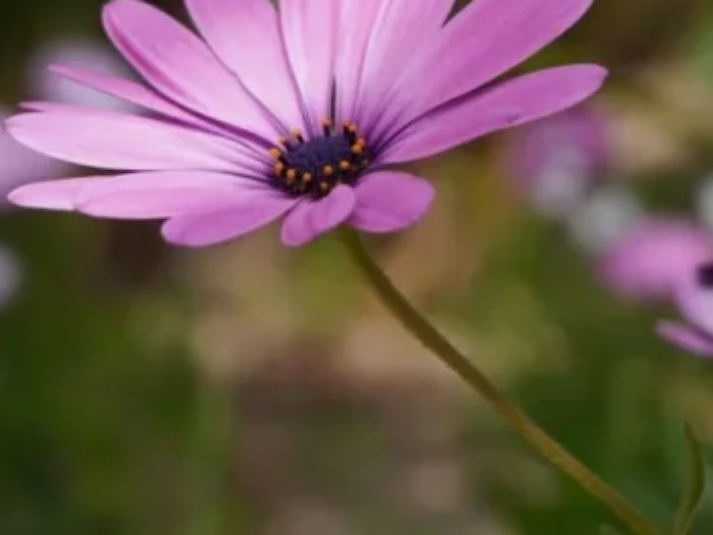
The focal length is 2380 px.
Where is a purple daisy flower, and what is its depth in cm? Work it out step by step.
Pixel: (311, 86)
Edges: (13, 192), (589, 1)
Size in pixels = sqrt((589 - 13)**2 + (192 - 1)**2) = 607 px
True size ~ 6.3 cm
Distance = focal length * true size / size in pixels = 2380 * 6.3 / 607 = 24.7 cm
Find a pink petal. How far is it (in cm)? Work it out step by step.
Pixel: (139, 192)
Edges: (11, 199), (266, 188)
Size in pixels = sqrt((266 - 11)**2 + (199 - 188)**2) = 255 px
True size ~ 2.5 cm
Distance = focal length * true size / size in pixels = 2380 * 2.5 / 255 = 23.3 cm
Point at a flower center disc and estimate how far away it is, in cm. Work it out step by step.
Pixel: (319, 160)
Edges: (272, 174), (366, 143)
Size in pixels = sqrt((366 - 272)**2 + (174 - 143)**2) = 99 px
True size ~ 1.0 cm
Distance = focal length * true size / size in pixels = 2380 * 1.0 / 99 = 24.0 cm
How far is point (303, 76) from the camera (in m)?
0.257
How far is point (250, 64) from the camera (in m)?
0.257
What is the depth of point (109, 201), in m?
0.227
